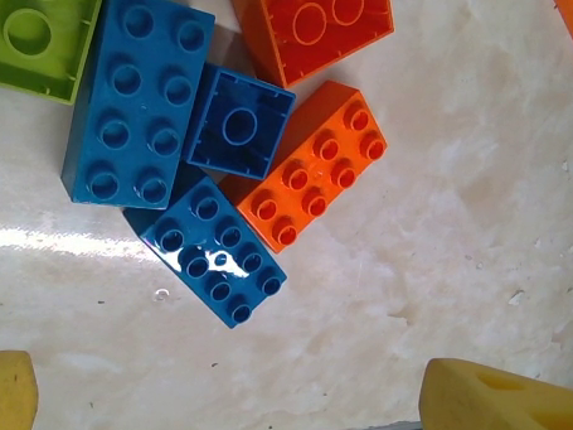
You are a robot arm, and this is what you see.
1. Are the parallel jaws to the left of the blue brick near (151, 42)? Reply YES or NO.
NO
2. The small orange studded plastic brick near (333, 138) to the right of fingertips? Reply YES or NO.
YES
3. Would the fingertips undershoot the small orange studded plastic brick near (333, 138) if the gripper advanced 20 cm? Reply YES or NO.
NO
4. Which vertical direction in the frame gets the blue brick near (151, 42) over to the small orange studded plastic brick near (333, 138)?
Down
